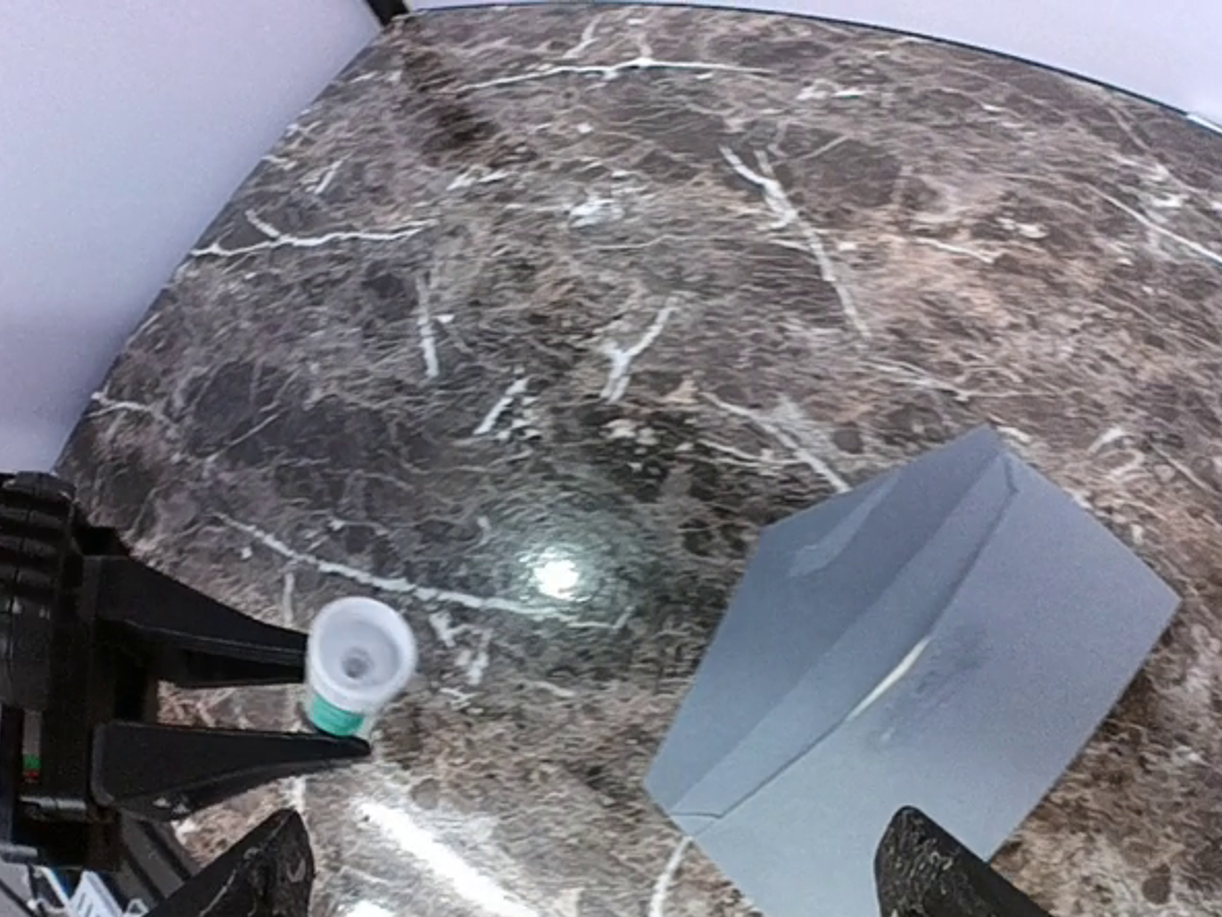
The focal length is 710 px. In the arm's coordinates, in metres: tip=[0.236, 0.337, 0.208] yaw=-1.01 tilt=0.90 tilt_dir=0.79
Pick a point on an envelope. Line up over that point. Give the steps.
Envelope: pixel (929, 635)
Where the gripper would land: (728, 813)
Offset right in the image ≈ 0.089 m
Offset up in the image ≈ 0.066 m
Image right, in the arm's axes = (cos(yaw), sin(yaw)) = (cos(-1.01), sin(-1.01)) = (0.532, -0.847)
Image up, in the arm's axes = (-sin(yaw), cos(yaw)) = (0.847, 0.532)
Move = offset right · image right + offset up · image up = 0.089 · (0.532, -0.847) + 0.066 · (0.847, 0.532) = (0.103, -0.040) m
Target = tip + move = (0.236, 0.337) + (0.103, -0.040) = (0.339, 0.297) m
Length of the move = √(0.103² + (-0.040)²) = 0.110 m
Lined up before moving (within 0.02 m)? 0.110 ≥ 0.02, so no
